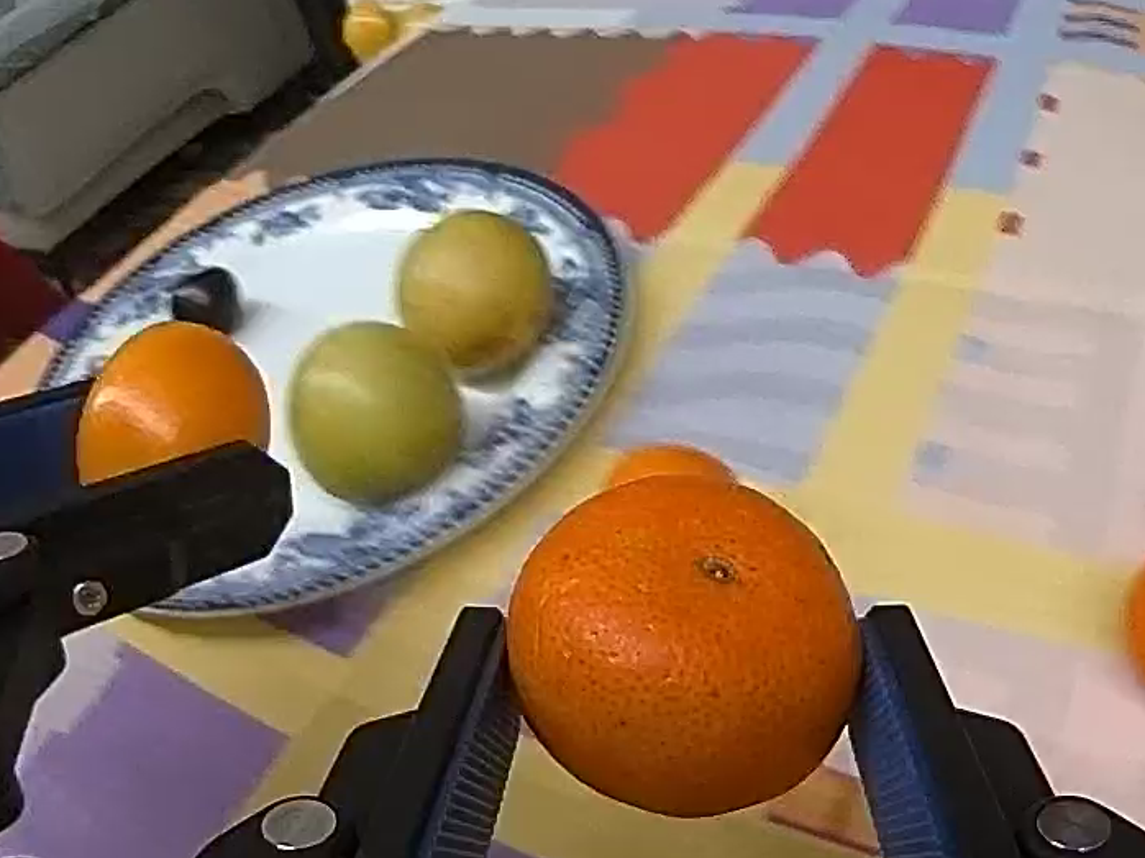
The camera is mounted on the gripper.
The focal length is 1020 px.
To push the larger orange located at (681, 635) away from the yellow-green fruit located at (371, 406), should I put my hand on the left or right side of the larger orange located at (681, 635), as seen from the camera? left
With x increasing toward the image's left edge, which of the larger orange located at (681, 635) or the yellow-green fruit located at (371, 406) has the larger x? the yellow-green fruit
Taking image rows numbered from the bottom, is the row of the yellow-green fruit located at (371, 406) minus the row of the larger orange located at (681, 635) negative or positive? positive
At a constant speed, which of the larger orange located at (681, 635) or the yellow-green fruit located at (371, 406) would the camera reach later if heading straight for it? the yellow-green fruit
